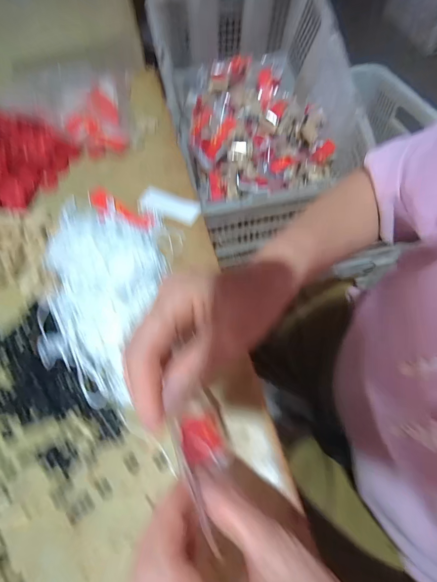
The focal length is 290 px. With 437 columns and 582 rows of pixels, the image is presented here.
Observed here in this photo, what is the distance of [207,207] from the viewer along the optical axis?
53.1 cm

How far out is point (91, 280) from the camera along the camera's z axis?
315mm

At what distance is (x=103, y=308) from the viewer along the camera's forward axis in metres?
0.31

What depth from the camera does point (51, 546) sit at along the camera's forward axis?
236 mm

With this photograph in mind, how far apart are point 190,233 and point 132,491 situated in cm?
28.3

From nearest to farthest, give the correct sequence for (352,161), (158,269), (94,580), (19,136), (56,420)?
(94,580), (56,420), (158,269), (19,136), (352,161)

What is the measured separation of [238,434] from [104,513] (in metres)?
0.13

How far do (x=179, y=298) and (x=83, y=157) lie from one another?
0.42m

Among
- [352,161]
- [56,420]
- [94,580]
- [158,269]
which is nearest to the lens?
[94,580]

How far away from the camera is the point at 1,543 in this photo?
23.5cm

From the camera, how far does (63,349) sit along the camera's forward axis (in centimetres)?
28.6

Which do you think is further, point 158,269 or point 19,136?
point 19,136

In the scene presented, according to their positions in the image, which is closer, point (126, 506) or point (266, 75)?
point (126, 506)

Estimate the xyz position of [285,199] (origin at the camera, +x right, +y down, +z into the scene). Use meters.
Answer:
(0.126, -0.171, 0.539)

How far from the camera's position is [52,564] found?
231mm

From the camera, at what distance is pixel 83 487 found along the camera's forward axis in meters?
0.25

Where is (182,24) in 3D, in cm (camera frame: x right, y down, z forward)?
(-7.9, -58.6, 63.3)

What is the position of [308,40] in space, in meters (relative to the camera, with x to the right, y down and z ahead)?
(0.203, -0.562, 0.645)

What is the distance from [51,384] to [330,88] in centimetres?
76.9

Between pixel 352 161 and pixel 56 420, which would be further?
pixel 352 161

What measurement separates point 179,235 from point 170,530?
30.6cm

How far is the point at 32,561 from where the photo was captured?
23.2 cm

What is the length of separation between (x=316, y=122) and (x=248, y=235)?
0.952 ft
